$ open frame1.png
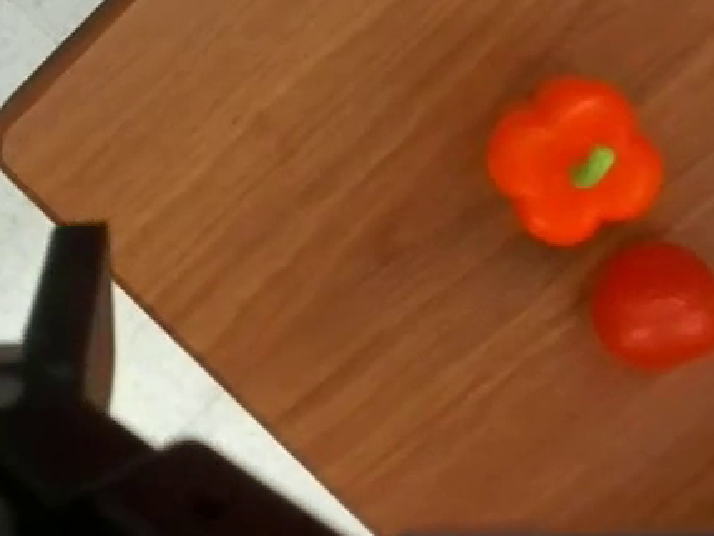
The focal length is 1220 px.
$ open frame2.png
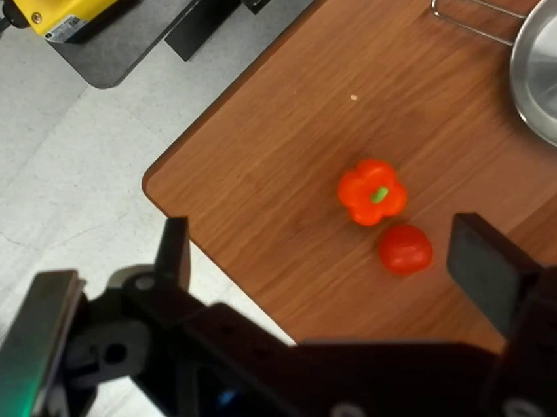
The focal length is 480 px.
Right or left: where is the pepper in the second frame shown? right
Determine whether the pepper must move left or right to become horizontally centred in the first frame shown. left
